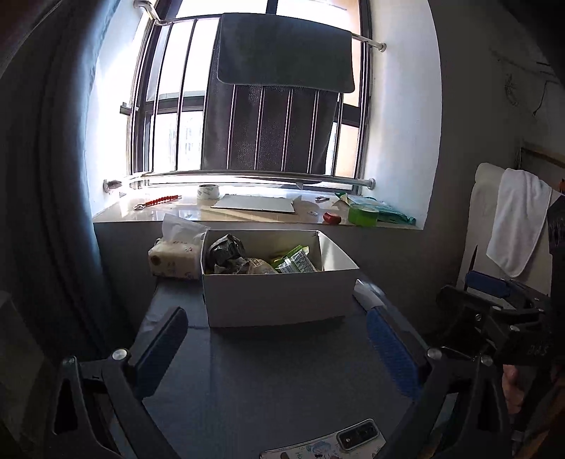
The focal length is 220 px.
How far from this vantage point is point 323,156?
981 millimetres

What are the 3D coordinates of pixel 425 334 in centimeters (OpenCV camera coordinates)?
(89.5, 54.3, 101.2)

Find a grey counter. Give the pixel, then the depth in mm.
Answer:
(283, 381), 283 mm

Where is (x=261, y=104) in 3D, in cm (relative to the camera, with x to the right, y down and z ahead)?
(-7.4, -62.4, 82.0)

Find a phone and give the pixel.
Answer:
[328,443]

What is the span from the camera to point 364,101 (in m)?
0.93

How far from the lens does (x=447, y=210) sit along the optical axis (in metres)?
0.67

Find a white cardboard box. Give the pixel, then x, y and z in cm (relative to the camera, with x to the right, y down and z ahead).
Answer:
(279, 297), at (0.2, 9.1, 36.9)

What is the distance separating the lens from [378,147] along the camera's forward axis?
37.57 inches

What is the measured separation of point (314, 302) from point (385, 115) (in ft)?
3.28

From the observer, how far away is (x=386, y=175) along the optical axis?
921 mm

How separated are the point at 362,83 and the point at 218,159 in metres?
0.90

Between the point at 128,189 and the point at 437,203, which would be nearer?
the point at 437,203

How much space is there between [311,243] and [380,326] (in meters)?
0.48

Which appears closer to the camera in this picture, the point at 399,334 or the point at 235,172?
the point at 399,334

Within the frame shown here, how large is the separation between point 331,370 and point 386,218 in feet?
2.00

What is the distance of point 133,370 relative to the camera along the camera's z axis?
0.190 feet

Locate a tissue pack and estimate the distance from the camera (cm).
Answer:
(173, 260), 47.0 cm

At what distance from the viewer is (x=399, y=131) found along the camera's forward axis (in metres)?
0.78

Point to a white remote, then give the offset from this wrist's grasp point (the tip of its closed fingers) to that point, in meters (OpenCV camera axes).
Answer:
(366, 295), offset (0.205, 0.084, 0.338)

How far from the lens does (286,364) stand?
1.031 ft

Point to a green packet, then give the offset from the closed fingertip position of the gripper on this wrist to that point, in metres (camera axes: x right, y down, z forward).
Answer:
(295, 260), offset (0.037, -0.002, 0.334)

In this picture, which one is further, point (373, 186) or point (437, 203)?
point (373, 186)
